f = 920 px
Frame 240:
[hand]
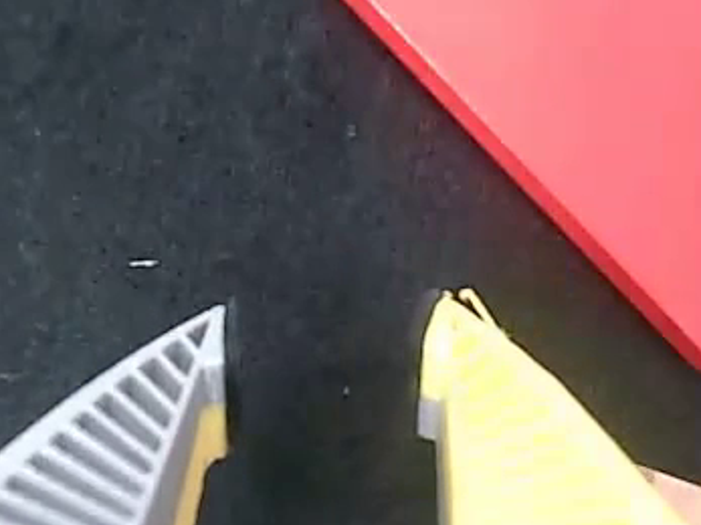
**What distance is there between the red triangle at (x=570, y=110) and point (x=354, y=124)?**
About 36 millimeters.

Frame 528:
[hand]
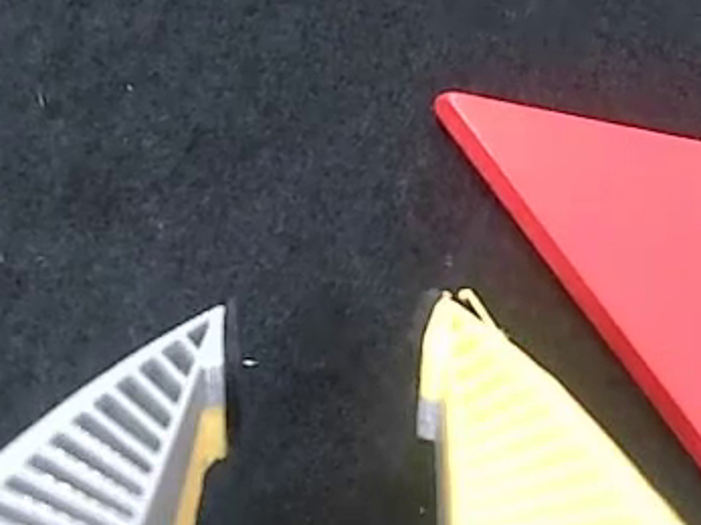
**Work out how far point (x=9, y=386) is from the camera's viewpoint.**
About 147 millimeters.

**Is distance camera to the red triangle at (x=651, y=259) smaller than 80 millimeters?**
No.

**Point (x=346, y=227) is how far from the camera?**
About 163 millimeters.

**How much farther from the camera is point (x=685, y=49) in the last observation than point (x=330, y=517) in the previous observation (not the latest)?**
32 millimeters.

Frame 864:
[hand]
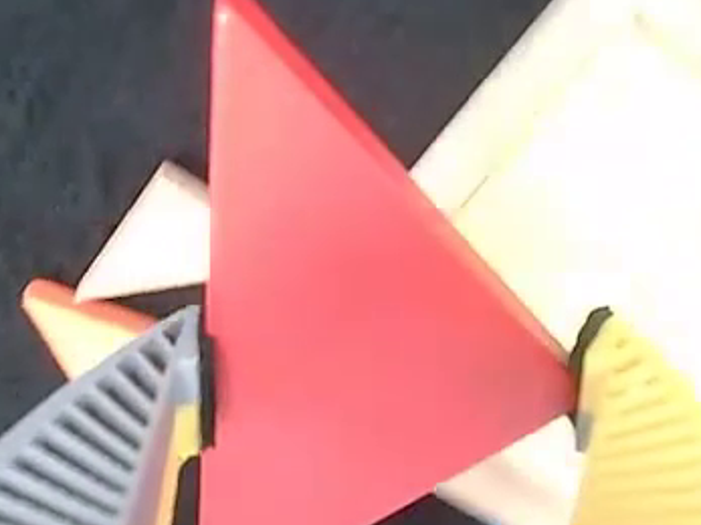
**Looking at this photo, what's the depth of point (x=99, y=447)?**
About 99 millimeters.

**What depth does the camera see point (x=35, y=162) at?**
About 179 millimeters.

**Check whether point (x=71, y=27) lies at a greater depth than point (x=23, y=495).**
Yes.

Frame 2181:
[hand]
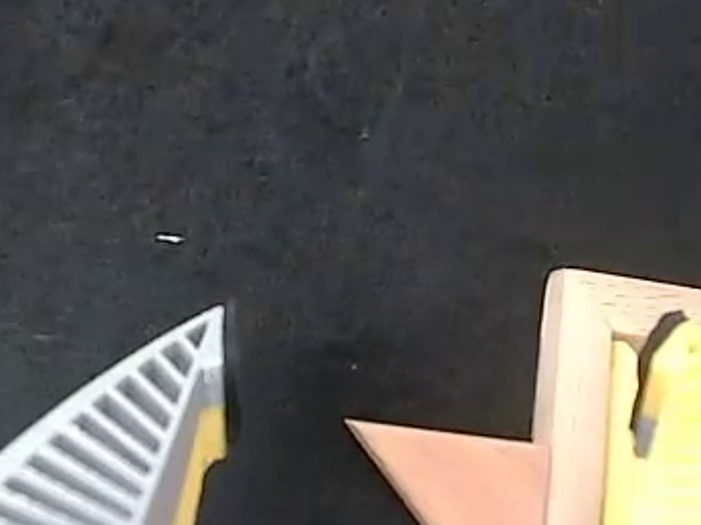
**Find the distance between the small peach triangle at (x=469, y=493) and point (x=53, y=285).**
About 79 millimeters.

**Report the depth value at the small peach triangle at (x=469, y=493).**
About 160 millimeters.

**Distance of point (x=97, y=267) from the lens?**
About 156 millimeters.

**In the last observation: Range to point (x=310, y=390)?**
About 162 millimeters.

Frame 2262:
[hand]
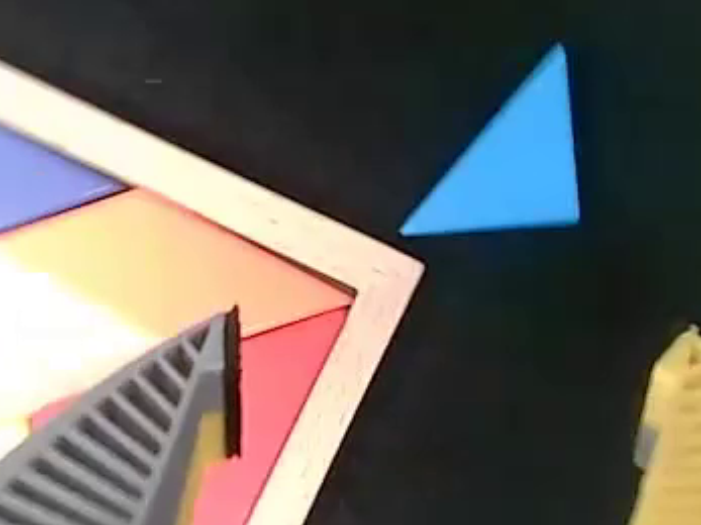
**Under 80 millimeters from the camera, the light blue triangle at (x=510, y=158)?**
No.

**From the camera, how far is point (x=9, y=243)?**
About 189 millimeters.

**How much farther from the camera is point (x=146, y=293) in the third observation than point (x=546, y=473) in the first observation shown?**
96 millimeters.

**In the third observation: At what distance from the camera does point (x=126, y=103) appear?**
About 173 millimeters.

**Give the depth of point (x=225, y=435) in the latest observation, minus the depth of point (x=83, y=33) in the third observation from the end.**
-45 millimeters.

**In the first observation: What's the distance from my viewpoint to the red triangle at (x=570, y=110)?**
About 156 millimeters.

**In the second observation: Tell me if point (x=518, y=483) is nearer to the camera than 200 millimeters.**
Yes.

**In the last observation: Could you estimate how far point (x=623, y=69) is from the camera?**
About 183 millimeters.

